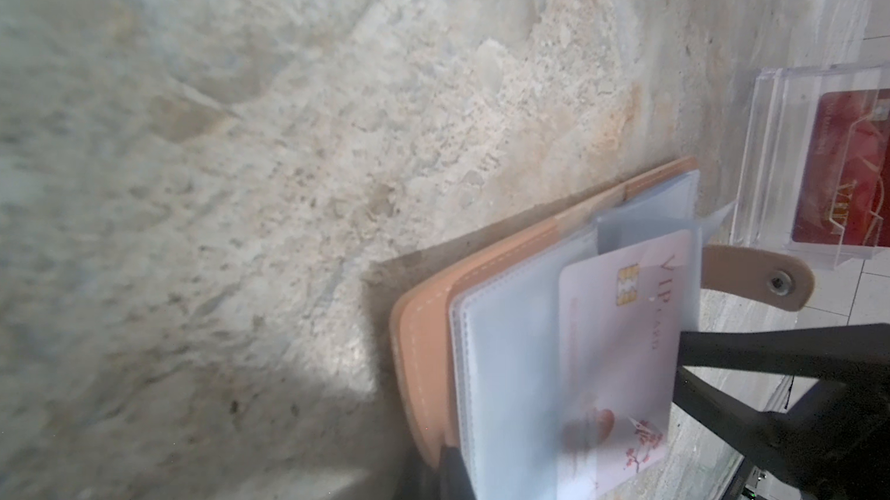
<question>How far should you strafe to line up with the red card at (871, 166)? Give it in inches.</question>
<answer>10.0 right</answer>
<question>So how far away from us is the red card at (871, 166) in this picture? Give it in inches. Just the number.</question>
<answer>8.8</answer>
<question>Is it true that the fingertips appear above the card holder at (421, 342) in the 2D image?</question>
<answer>no</answer>
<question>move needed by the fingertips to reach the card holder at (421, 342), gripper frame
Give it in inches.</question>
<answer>0.1 left, 1.3 up, 0.1 forward</answer>
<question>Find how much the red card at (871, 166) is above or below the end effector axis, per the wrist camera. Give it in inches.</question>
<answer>0.9 up</answer>
